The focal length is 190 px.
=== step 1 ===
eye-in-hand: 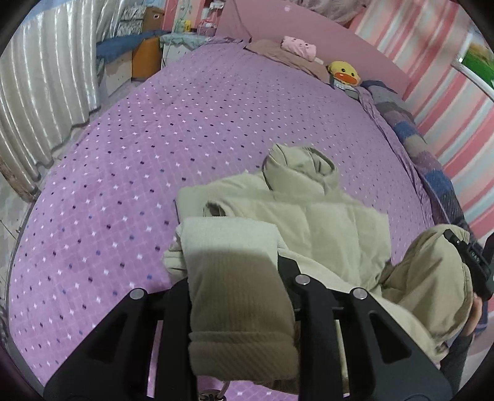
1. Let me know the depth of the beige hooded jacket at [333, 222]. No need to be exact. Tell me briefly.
Looks like 33 cm.
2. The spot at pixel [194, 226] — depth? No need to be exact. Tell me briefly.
About 9 cm.
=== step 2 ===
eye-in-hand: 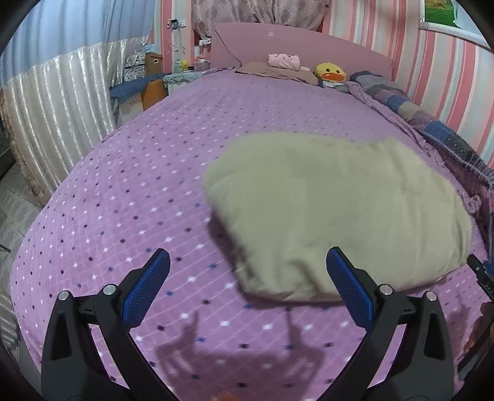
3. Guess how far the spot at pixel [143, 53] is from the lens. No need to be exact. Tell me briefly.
It's 134 cm away.
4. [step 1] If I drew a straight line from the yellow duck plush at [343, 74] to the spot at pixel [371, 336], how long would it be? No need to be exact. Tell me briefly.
They're about 176 cm apart.
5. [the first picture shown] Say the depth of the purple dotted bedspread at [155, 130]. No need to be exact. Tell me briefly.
Looks like 43 cm.
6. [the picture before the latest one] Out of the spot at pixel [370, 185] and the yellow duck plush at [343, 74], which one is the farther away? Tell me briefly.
The yellow duck plush at [343, 74] is further away.
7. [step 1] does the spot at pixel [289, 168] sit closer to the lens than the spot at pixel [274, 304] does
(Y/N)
N.
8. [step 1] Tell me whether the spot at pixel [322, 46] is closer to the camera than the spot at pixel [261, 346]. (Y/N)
N.
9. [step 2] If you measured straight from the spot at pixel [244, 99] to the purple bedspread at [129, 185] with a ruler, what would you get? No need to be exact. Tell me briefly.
The distance is about 70 cm.
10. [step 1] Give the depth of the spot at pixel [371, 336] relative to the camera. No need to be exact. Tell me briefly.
The spot at pixel [371, 336] sits about 4 cm away.
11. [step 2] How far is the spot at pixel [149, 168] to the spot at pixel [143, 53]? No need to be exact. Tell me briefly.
190 cm
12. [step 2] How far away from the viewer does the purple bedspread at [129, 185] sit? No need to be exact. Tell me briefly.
Approximately 36 cm.
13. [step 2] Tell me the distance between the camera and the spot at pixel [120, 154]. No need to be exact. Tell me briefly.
45 cm from the camera.
